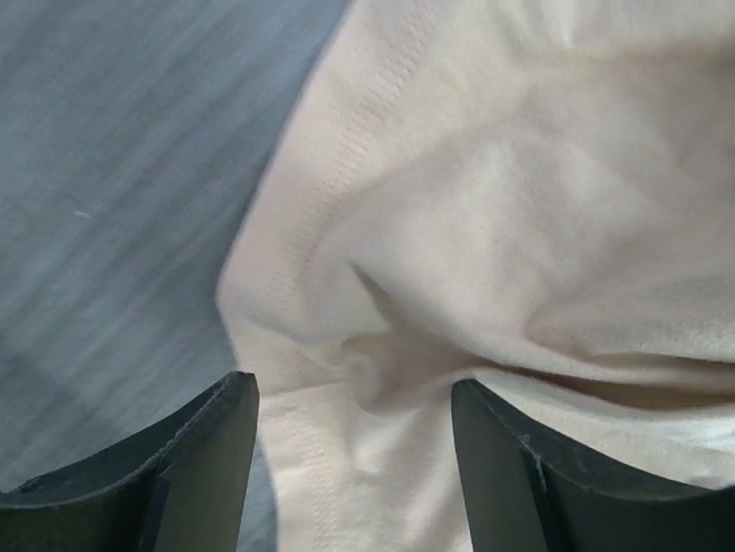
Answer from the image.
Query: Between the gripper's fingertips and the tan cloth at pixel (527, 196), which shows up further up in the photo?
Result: The tan cloth at pixel (527, 196).
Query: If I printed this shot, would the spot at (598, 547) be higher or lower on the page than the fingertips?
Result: Lower.
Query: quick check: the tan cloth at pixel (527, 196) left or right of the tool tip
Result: Right.
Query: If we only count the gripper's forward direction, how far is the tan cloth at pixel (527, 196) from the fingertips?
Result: 0.050 m.
